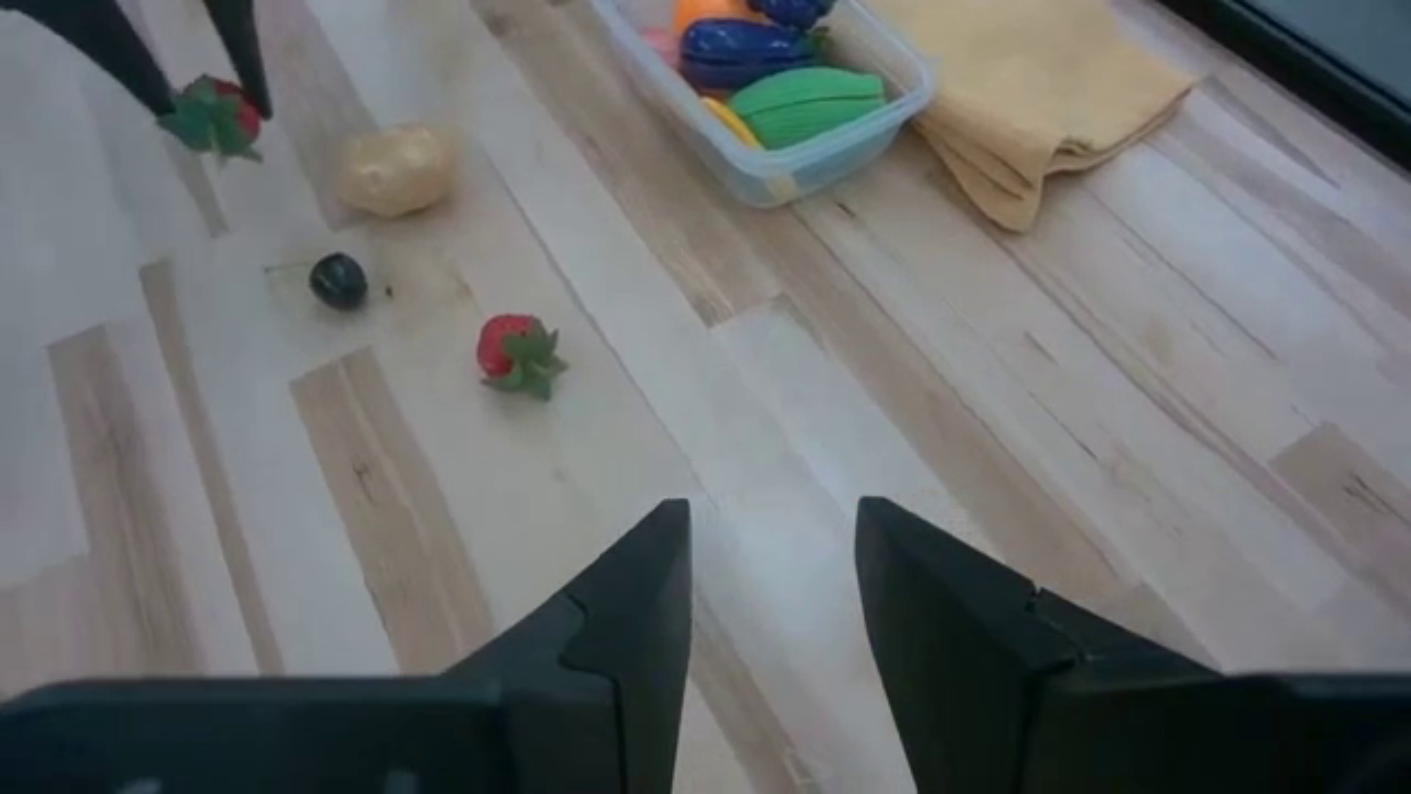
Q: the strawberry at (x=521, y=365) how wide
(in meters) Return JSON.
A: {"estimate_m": 0.038}
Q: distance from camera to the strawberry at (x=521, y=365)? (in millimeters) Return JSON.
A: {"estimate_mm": 303}
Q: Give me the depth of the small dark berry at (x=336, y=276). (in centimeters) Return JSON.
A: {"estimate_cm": 32.5}
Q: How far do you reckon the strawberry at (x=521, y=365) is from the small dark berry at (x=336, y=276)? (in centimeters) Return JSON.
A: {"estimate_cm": 10.2}
